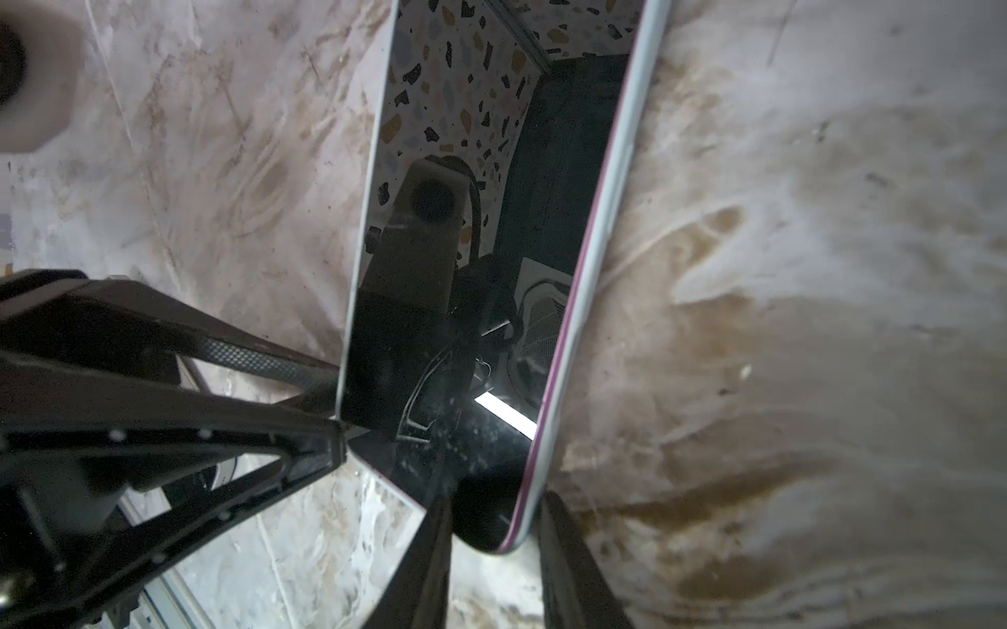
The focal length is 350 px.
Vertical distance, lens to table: 8.9 cm.
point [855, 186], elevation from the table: 0.0 cm.
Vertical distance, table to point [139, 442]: 5.8 cm.
